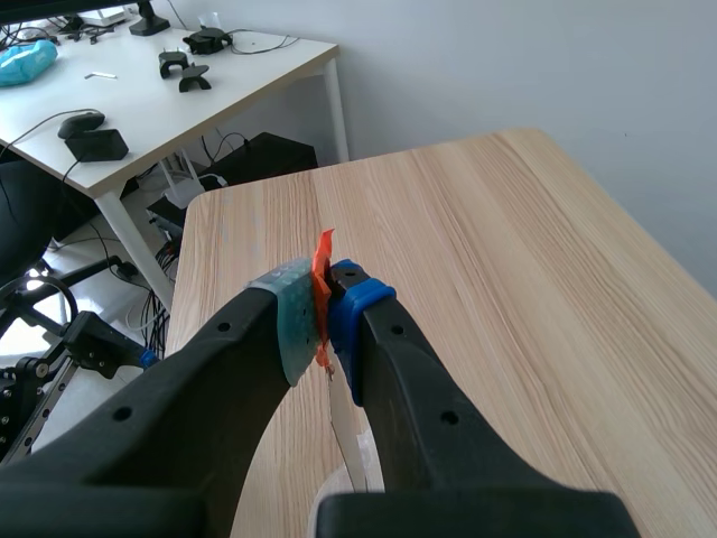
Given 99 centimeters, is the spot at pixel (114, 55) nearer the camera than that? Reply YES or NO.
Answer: NO
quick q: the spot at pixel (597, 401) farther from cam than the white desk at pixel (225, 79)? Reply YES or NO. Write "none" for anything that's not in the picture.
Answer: NO
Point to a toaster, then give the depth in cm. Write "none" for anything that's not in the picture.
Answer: none
